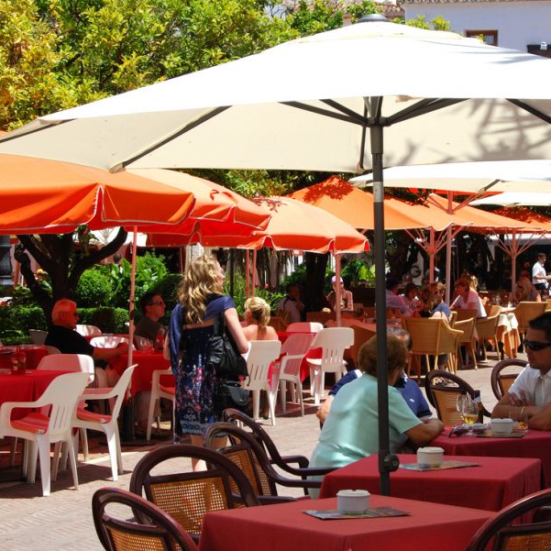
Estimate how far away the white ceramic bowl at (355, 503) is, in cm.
434.8
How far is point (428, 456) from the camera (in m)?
5.359
